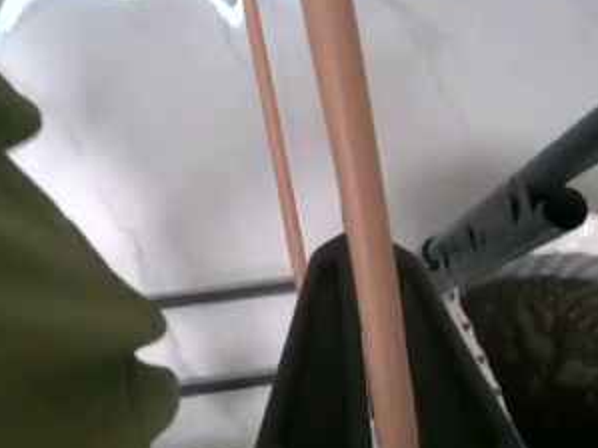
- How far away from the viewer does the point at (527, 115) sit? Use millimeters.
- 1178 millimeters from the camera.
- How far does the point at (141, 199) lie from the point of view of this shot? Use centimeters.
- 111.8 centimeters from the camera.
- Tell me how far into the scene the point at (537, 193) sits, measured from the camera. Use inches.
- I'd estimate 13.8 inches.
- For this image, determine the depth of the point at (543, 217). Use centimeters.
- The depth is 34.2 centimeters.
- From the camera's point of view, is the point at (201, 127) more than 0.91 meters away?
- yes
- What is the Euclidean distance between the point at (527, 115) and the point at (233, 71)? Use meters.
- I get 0.535 meters.
